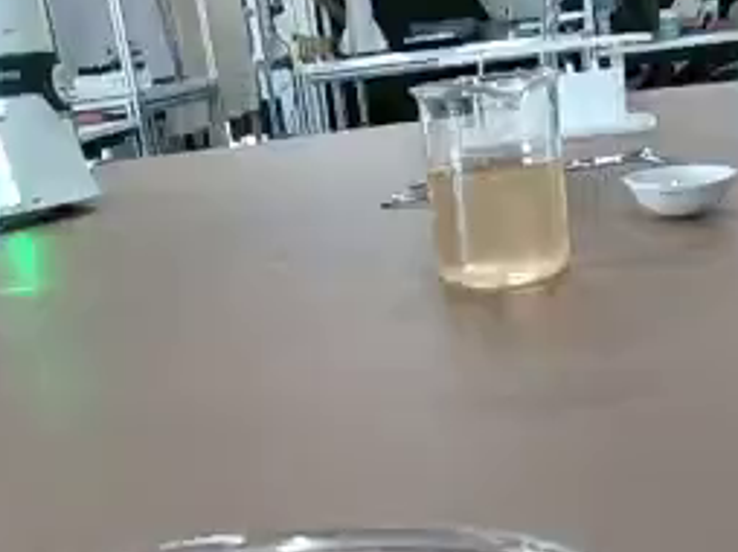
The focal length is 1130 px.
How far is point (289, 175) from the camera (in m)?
1.187
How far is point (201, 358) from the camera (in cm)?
51.0
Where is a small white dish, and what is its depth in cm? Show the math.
Pixel: (675, 190)
Edges: (631, 190), (727, 190)
Size in the image = 727 − 631 = 96 px
Physical size ≈ 5.7 cm
Depth = focal length × physical size ÷ size in the image = 1130 × 5.7 ÷ 96 = 67.1 cm
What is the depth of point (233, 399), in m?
0.444
